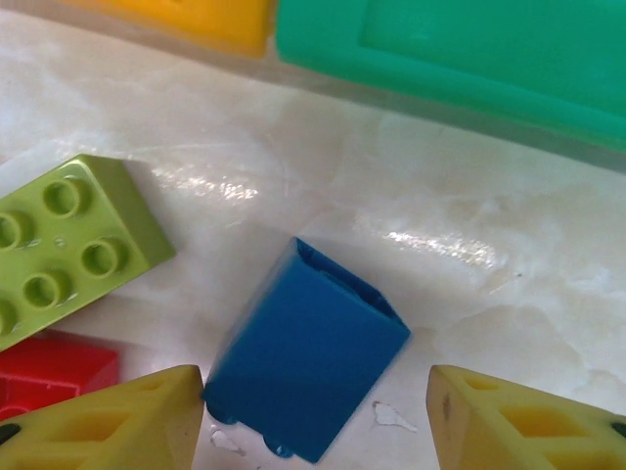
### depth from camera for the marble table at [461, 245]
~114 millimeters.

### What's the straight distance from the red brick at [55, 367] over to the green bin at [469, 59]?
~121 millimeters.

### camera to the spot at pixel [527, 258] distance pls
~115 millimeters.

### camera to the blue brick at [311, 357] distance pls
~81 millimeters.

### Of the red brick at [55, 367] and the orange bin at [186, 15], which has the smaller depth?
The orange bin.

